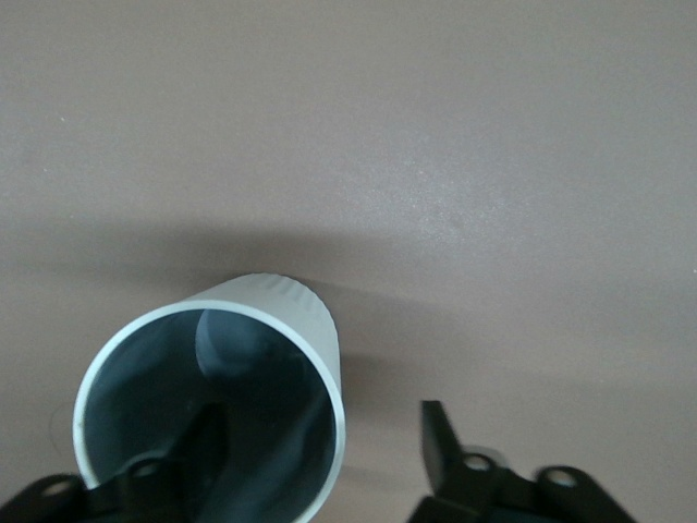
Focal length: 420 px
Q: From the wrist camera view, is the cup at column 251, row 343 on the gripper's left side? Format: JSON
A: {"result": true}
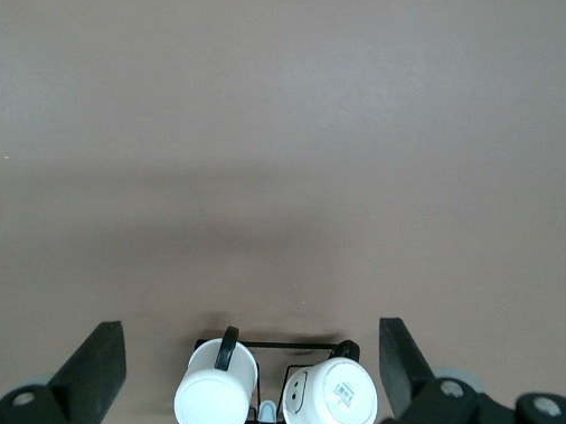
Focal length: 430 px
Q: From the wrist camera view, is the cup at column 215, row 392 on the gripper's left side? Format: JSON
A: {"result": true}
